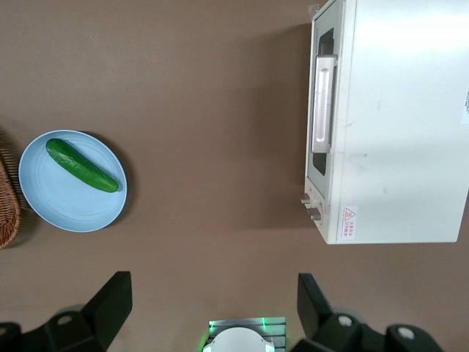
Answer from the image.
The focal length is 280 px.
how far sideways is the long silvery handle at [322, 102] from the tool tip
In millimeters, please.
126 millimeters right.
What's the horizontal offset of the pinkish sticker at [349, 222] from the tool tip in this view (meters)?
0.177 meters right.
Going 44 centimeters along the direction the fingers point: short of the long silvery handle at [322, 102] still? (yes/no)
No.
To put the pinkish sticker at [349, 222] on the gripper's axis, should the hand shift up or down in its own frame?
Down.
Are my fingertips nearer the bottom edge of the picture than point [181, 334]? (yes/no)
No.
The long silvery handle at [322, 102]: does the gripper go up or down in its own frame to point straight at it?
Up.
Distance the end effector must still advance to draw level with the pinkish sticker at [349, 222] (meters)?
0.266 meters.
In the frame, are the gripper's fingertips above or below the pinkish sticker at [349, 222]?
Below.
